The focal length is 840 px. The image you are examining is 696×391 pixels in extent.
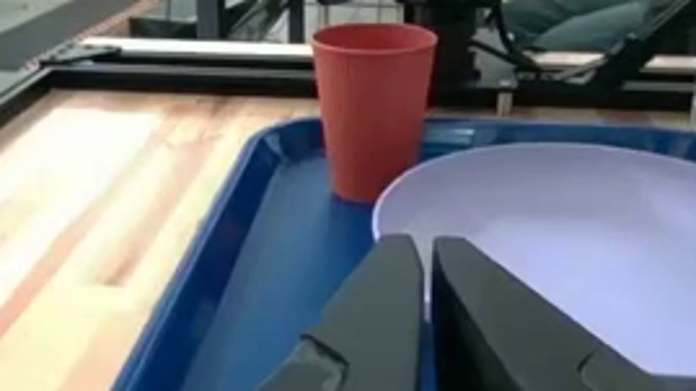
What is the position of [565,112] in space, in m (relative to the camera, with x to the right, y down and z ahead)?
(0.188, -0.072, 0.717)

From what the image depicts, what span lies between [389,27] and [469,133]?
12.8 cm

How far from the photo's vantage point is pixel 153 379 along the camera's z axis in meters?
0.366

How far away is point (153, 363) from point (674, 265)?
290mm

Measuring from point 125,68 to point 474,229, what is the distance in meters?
0.415

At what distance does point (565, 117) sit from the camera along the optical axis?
704 millimetres

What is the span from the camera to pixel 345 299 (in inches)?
3.35

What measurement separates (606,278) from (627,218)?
0.076 m

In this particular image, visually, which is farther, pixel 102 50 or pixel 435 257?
pixel 102 50

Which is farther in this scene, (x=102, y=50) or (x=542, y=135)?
(x=102, y=50)

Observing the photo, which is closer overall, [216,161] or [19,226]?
[19,226]

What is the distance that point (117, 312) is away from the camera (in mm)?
440

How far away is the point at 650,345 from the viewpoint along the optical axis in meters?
0.405

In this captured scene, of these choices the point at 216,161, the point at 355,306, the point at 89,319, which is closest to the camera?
the point at 355,306

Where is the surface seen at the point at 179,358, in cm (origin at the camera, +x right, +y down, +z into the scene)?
(-7.7, 7.4, 39.4)

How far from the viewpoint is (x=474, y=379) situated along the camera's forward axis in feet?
0.263

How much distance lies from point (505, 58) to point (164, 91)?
0.308 m

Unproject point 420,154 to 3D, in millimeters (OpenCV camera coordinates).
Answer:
(53, -31, 608)

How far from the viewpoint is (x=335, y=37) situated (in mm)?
548

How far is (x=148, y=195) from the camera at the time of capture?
56.4 centimetres

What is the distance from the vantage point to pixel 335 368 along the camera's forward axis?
71mm

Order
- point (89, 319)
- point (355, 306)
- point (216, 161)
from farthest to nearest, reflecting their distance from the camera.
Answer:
1. point (216, 161)
2. point (89, 319)
3. point (355, 306)

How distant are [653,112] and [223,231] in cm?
41.8
